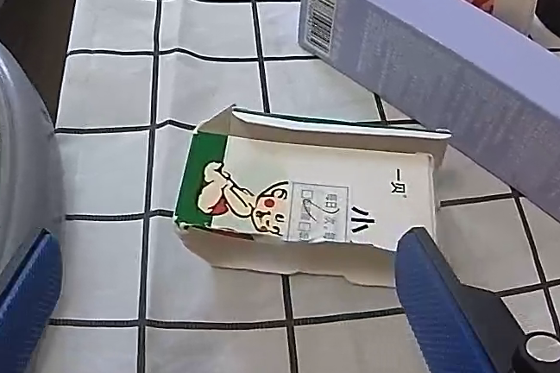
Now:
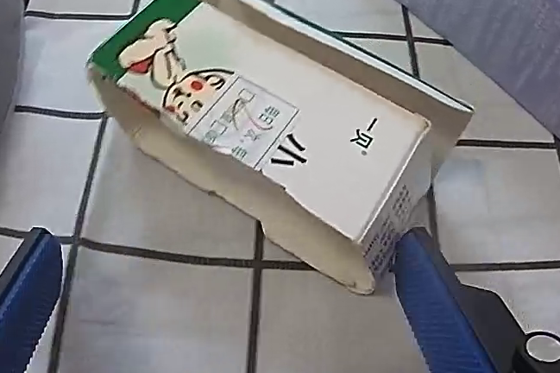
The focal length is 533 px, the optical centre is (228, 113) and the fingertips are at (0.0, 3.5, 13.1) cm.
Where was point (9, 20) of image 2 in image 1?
[48, 139]
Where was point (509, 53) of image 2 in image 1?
[467, 126]
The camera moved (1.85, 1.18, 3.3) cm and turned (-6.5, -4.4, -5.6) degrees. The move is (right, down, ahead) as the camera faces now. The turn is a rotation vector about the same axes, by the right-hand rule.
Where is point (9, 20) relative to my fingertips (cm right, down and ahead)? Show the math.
Same point in image 1: (48, 139)
Lens distortion: too large to triangulate
Estimated depth ≈ 15.7 cm
Right of the camera ≈ -6.9 cm
Down from the camera ≈ -2.9 cm
From the fingertips = (right, down, depth) − fingertips = (-6.9, -2.9, 15.7) − (0.0, 3.5, 13.1) = (-6.9, -6.4, 2.6) cm
If I closed now, would that point be between the fingertips? no
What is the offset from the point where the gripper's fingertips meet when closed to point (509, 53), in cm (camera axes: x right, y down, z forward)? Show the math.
Same point in image 1: (467, 126)
Lens distortion: too large to triangulate
Estimated depth ≈ 14.5 cm
Right of the camera ≈ 8.6 cm
Down from the camera ≈ -1.8 cm
From the fingertips = (right, down, depth) − fingertips = (8.6, -1.8, 14.5) − (0.0, 3.5, 13.1) = (8.6, -5.3, 1.4) cm
If I closed now, would that point be between the fingertips? no
